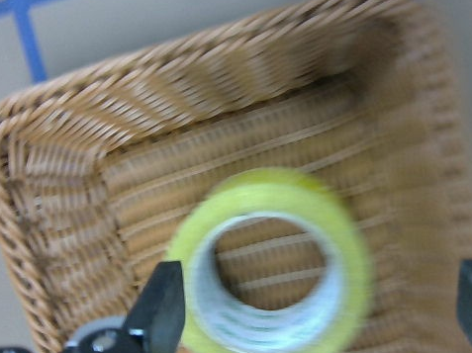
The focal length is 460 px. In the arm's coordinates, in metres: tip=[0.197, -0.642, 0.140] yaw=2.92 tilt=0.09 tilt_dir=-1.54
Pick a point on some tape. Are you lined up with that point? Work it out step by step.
Tape: at (249, 343)
Where the gripper would land: (316, 215)
Gap right in the picture ≈ -0.038 m
Gap up in the picture ≈ -0.076 m
Picture right, in the arm's axes = (cos(yaw), sin(yaw)) = (cos(2.92), sin(2.92)) = (-0.976, 0.220)
Picture up, in the arm's axes = (-sin(yaw), cos(yaw)) = (-0.220, -0.976)
Move = gap right × picture right + gap up × picture up = -0.038 × (-0.976, 0.220) + (-0.076) × (-0.220, -0.976) = (0.054, 0.066) m
Goal = tip + move = (0.197, -0.642) + (0.054, 0.066) = (0.251, -0.576) m
Distance to move = √(0.054² + 0.066²) = 0.085 m
Lined up (within 0.02 m)? 0.085 ≥ 0.02, so no
